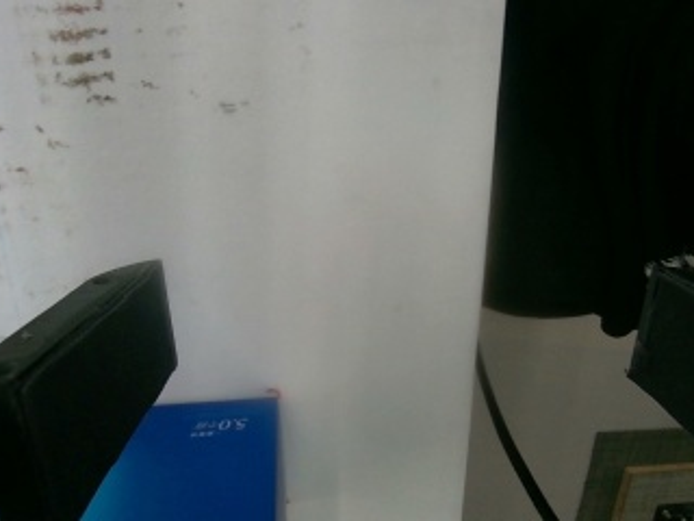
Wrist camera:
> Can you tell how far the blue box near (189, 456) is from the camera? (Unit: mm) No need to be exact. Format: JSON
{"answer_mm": 267}
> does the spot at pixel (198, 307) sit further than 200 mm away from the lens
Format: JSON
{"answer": true}
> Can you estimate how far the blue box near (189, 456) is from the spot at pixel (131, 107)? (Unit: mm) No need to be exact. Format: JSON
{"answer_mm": 199}
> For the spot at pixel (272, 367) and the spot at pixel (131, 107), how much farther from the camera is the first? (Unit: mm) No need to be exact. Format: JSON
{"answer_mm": 56}
